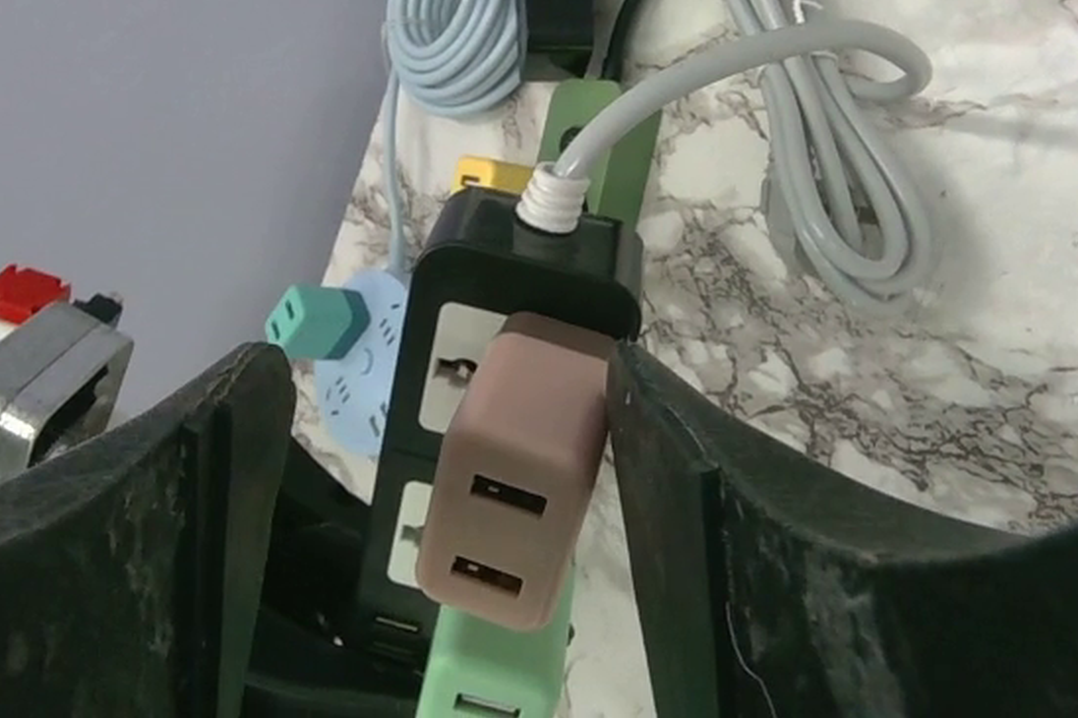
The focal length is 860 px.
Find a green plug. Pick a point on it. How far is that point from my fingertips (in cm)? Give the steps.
Where the fingertips would meet: pixel (444, 361), depth ≈ 14.9 cm
Green plug: pixel (492, 671), depth ≈ 16.0 cm
Forward = object depth − fingertip depth = 16.0 − 14.9 = 1.1 cm
Right of the fingertips ≈ 0.9 cm
Down from the fingertips ≈ 6.0 cm
Straight-line distance = √(forward² + right² + down²) = √(1.1² + 0.9² + 6.0²) = 6.2 cm
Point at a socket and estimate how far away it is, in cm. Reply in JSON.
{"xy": [486, 290], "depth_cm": 17.7}
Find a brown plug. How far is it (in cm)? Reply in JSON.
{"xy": [510, 484], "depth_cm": 14.3}
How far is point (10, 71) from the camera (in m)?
0.48
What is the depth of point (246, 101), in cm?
56.4
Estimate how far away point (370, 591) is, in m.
0.23
